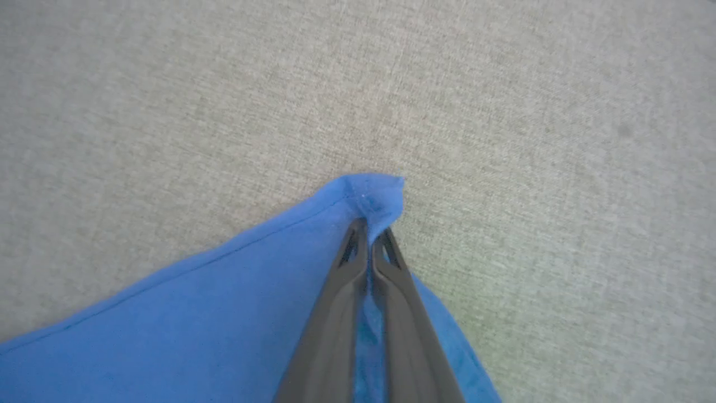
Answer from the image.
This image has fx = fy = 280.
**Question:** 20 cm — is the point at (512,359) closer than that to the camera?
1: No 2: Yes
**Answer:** 2

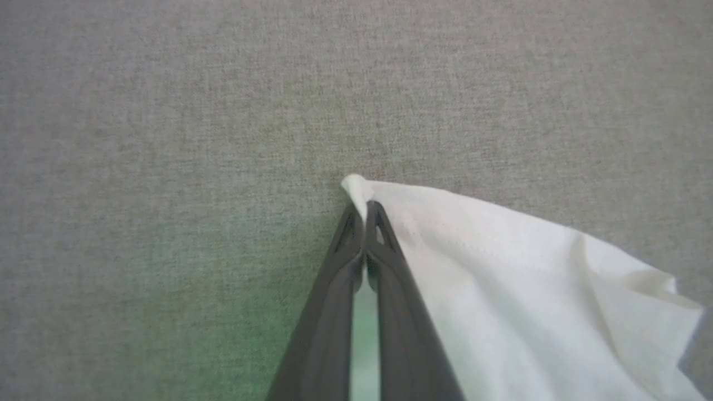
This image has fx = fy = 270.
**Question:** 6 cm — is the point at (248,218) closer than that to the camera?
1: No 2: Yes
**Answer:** 1

